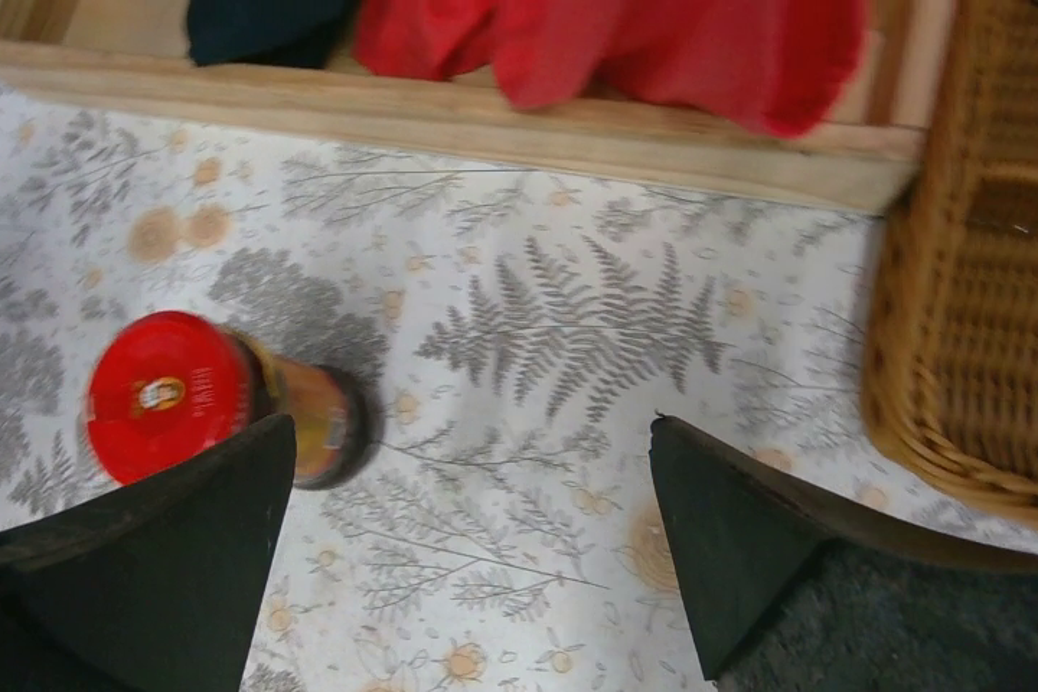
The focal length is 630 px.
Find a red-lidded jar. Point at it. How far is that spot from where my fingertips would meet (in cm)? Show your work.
Where the fingertips would meet: pixel (470, 426), depth ≈ 14.9 cm
Red-lidded jar: pixel (186, 381), depth ≈ 21.7 cm
Forward = object depth − fingertip depth = 21.7 − 14.9 = 6.8 cm
Right of the fingertips ≈ -9.9 cm
Down from the fingertips ≈ -0.8 cm
Distance = √(forward² + right² + down²) = √(6.8² + (-9.9)² + (-0.8)²) = 12.0 cm
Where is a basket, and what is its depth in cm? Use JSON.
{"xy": [970, 353], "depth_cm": 27.0}
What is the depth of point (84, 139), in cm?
44.0
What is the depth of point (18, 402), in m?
0.408
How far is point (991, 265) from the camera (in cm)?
27.5
